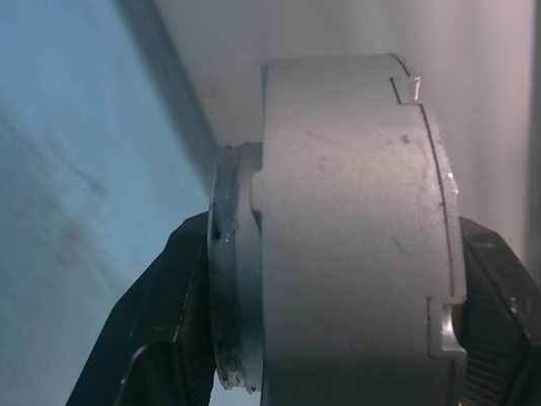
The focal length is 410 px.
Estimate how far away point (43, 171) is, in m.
0.222
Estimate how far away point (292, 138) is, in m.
0.074
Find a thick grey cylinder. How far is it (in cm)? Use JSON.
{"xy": [357, 240], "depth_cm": 6.5}
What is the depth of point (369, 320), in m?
0.063
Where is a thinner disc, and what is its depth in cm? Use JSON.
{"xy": [228, 283], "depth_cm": 7.2}
